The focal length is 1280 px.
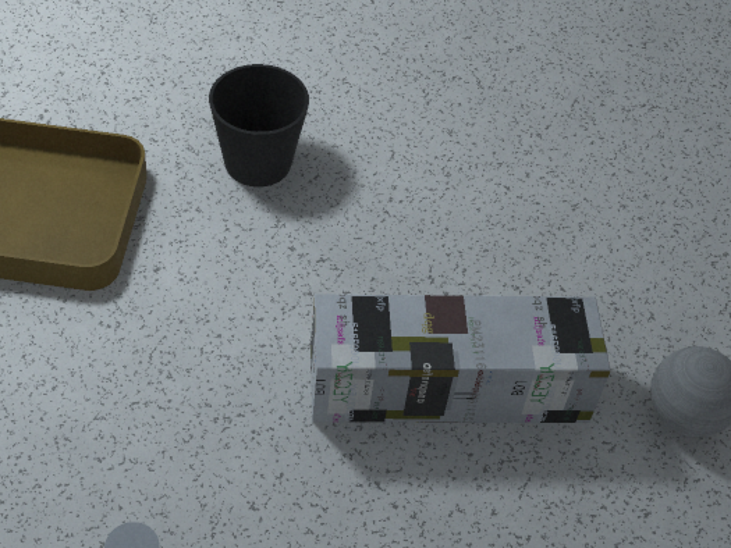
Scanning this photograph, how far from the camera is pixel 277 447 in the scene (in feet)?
3.053

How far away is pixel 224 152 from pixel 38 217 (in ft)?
0.534

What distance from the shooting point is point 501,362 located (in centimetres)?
90.6

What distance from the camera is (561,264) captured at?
105.9 centimetres

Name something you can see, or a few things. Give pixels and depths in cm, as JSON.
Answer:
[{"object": "ball", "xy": [696, 391], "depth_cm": 91.9}, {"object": "cup", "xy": [258, 110], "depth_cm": 109.7}, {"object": "tray", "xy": [2, 199], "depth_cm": 105.1}]

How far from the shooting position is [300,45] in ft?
3.940

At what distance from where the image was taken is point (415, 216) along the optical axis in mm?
1080

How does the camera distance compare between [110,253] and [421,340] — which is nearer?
[421,340]

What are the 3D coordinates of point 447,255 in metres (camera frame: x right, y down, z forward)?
(0.067, -0.015, 1.056)

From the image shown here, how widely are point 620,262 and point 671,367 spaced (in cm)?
15.3

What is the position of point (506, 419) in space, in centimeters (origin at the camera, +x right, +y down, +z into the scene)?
(10.4, 10.8, 95.5)

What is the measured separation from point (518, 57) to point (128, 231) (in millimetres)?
418

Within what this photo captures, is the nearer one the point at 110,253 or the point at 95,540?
the point at 95,540

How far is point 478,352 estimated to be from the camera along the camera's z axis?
0.910 metres

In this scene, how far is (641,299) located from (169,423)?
393mm

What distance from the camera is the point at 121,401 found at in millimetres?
944

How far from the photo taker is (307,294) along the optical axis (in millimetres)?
1019
